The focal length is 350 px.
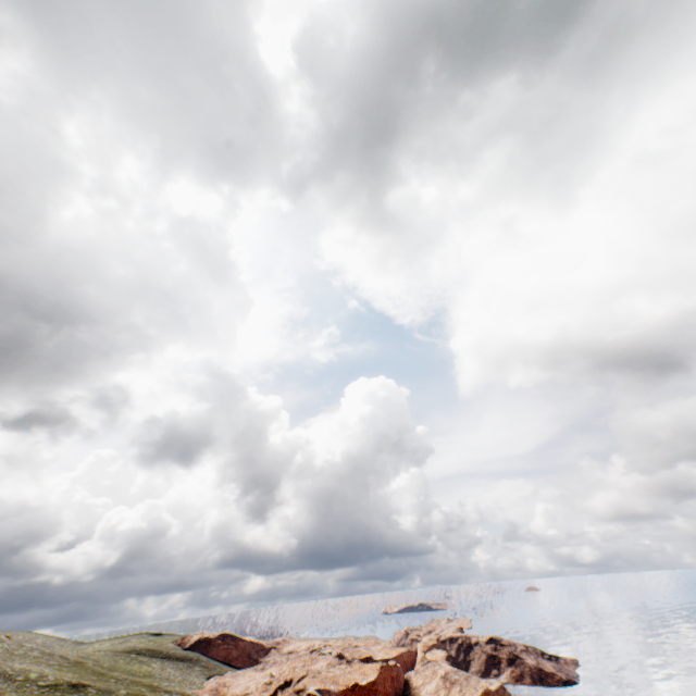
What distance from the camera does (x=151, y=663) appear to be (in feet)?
253

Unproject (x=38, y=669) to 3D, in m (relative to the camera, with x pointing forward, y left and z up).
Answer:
(57.88, 51.45, -53.44)

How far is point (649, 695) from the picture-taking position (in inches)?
3125

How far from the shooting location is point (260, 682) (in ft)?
244

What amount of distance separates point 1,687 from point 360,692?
58406 millimetres

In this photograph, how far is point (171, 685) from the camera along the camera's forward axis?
6838 centimetres

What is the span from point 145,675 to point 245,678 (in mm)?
20813

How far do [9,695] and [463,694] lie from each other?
79.0 metres

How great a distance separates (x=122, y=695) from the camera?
58.2 metres

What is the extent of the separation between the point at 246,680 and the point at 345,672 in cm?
2171

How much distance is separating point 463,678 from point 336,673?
2840 cm

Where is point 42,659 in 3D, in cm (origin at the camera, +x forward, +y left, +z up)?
(6291, 5514, -5632)

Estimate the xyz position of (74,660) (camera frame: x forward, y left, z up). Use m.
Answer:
(67.62, 53.15, -60.76)

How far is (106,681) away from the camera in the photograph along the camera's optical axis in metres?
62.2

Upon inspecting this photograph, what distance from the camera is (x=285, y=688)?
70688 millimetres

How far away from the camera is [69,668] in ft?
206

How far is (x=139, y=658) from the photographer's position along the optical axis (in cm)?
7919
